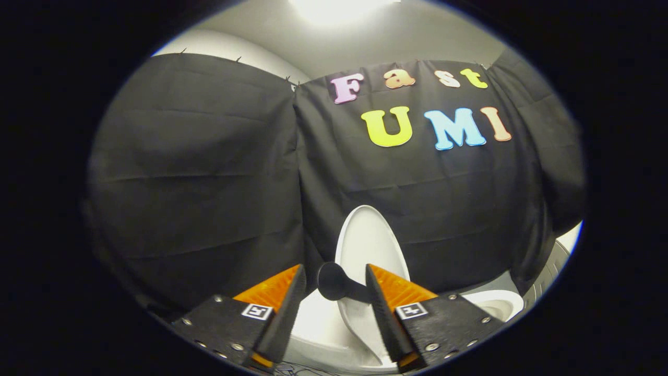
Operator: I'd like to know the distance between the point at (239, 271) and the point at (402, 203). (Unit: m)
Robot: 0.911
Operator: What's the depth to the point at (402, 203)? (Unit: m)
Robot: 0.899
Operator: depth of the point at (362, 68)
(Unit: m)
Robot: 1.005
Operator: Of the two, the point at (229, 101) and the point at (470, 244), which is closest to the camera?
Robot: point at (229, 101)
